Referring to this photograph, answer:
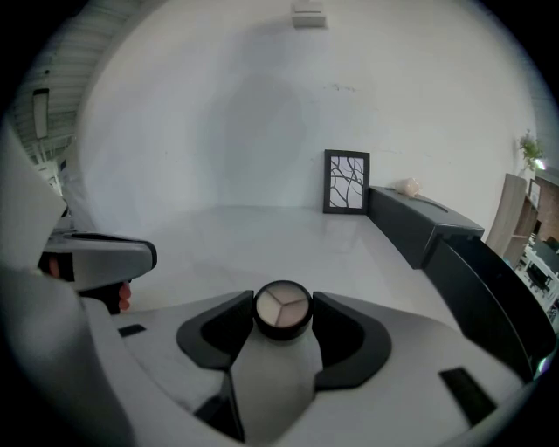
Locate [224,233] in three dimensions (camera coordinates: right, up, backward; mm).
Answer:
(-105, -14, -239)

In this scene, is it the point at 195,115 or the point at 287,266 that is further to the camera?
the point at 195,115

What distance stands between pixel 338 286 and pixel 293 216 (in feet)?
0.644

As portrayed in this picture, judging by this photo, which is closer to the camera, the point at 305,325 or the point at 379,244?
the point at 305,325

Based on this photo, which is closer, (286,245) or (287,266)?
(287,266)

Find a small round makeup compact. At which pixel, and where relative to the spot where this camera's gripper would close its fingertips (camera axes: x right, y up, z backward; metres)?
(281, 312), offset (0.008, -0.018, 0.010)

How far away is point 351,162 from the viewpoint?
0.273m

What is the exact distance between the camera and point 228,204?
1.260 feet

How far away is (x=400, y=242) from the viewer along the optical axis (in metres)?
0.161

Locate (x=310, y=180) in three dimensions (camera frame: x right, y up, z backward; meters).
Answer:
(0.076, 0.116, -0.320)

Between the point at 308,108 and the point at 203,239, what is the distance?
368mm

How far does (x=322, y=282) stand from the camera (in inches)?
5.31

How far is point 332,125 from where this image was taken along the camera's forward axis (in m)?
0.255

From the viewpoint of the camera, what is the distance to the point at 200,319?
0.057 meters

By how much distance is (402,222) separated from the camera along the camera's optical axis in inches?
6.27

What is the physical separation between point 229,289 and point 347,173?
327mm

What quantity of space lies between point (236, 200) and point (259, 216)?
0.401ft

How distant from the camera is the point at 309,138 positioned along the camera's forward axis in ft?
0.912
